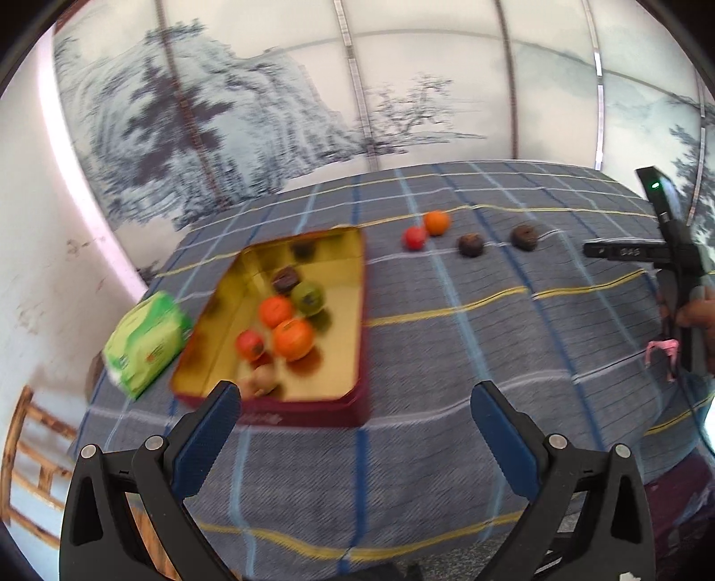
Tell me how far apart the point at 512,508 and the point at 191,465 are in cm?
19.2

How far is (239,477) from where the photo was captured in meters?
0.180

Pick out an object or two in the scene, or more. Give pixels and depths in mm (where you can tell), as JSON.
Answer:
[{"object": "painted screen", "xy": [313, 90], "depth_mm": 596}, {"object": "red tin", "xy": [358, 340], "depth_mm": 205}, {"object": "green tissue pack", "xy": [145, 344], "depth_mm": 259}, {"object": "wooden chair", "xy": [27, 452]}, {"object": "small red fruit", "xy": [414, 238], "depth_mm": 351}]

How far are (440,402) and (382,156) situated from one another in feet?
2.525

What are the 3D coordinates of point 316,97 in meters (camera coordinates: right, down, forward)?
(-0.110, -0.585, 0.613)

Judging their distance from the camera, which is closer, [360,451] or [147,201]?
[360,451]

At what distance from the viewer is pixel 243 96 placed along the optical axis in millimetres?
563

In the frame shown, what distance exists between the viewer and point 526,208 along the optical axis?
0.409 m

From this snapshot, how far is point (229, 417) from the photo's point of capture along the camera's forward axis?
91mm

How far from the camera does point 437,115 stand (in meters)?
0.664

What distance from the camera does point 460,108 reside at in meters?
0.642

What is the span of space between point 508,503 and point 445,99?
0.917m

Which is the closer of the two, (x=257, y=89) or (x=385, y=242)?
(x=385, y=242)

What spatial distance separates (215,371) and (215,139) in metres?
0.714

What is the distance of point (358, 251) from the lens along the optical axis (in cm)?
36.8

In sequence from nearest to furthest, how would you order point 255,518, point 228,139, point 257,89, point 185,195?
1. point 255,518
2. point 257,89
3. point 228,139
4. point 185,195

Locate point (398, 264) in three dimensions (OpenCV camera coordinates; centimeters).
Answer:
(5.5, -5.0, 34.8)

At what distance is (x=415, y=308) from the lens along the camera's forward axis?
288 millimetres
